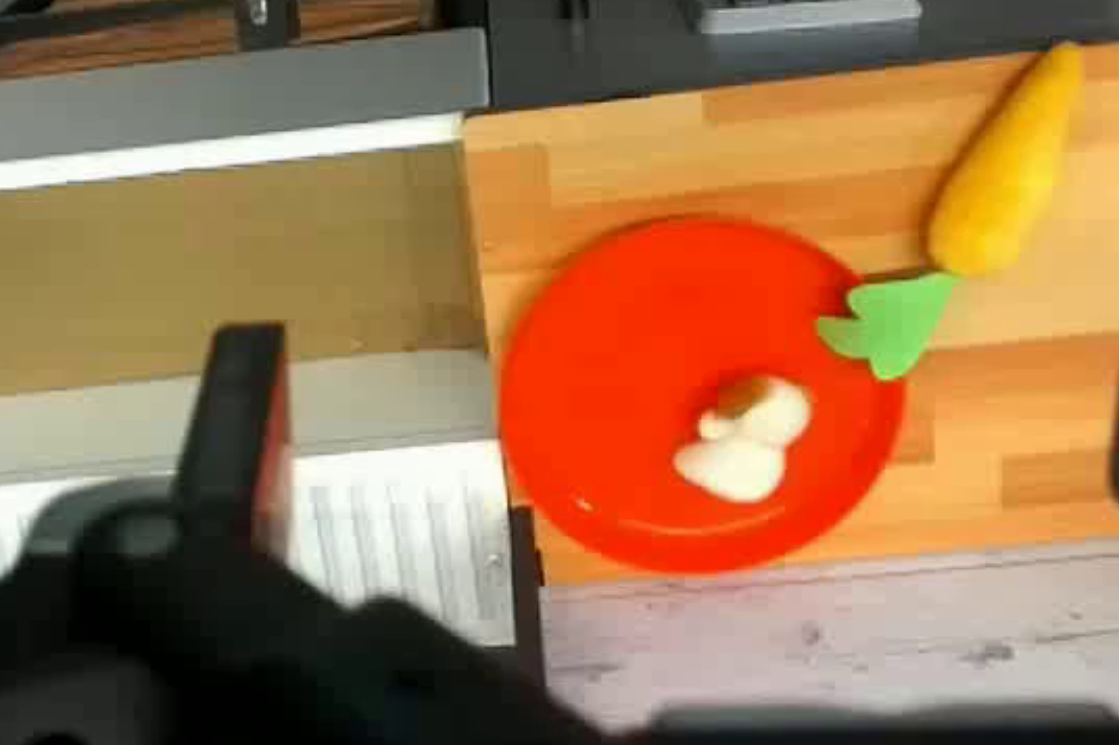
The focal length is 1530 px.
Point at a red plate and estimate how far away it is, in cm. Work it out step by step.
Position in the image: (677, 309)
Opposite edges: (502, 395), (902, 395)
Size in pixels = 902 - 502 = 400 px
Physical size ≈ 18.7 cm
Distance = focal length * physical size / size in pixels = 1530 * 18.7 / 400 = 71.5 cm
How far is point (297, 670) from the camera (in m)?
0.094
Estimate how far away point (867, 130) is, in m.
0.666
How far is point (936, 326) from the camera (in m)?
0.699
